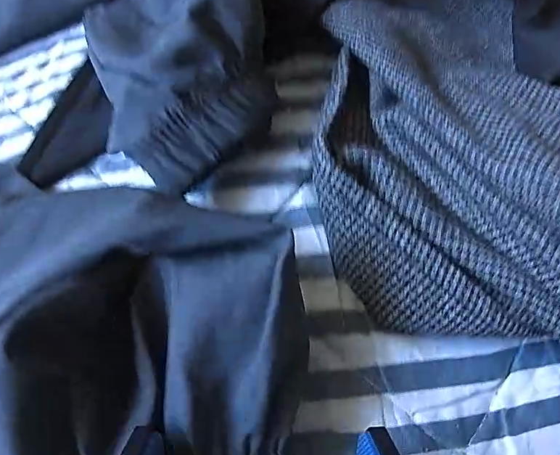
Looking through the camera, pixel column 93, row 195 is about 6.2 inches away.
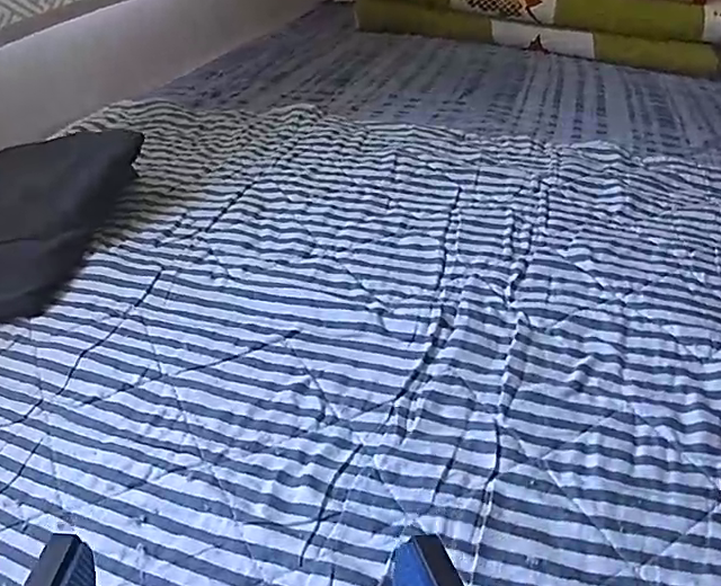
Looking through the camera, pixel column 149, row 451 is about 17.5 inches away.
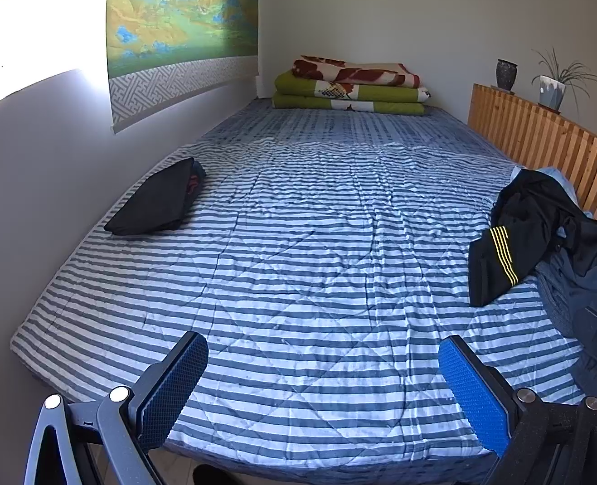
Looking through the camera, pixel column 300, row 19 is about 58.9 inches away.
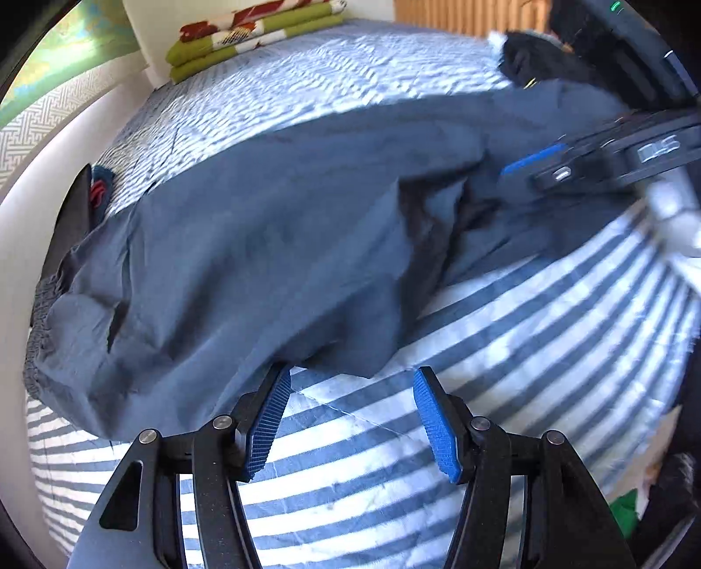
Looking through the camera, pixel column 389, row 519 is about 4.5 inches away.
